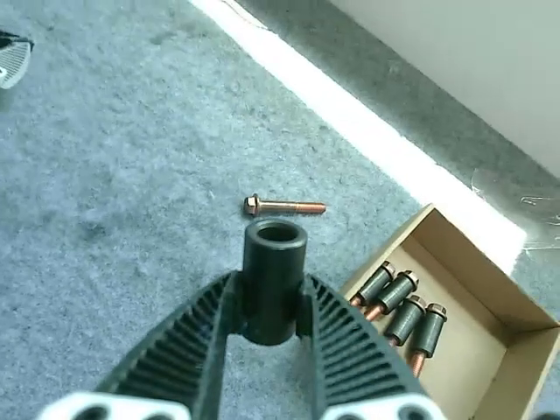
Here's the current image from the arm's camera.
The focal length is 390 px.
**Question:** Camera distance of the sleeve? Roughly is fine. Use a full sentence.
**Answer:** The camera sees the sleeve at a depth of 12 centimeters.

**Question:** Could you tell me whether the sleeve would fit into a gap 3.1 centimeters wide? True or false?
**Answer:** True

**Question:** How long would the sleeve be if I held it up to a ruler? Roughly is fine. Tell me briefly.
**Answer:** Taking its longest dimension, the sleeve measures about 4 centimeters.

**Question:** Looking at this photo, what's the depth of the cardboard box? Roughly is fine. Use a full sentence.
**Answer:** The estimated depth of the cardboard box from the camera is 36 centimeters.

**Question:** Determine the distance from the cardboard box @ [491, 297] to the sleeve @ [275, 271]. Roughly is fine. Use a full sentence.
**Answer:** A string stretched from the cardboard box to the sleeve would measure 31 centimeters.

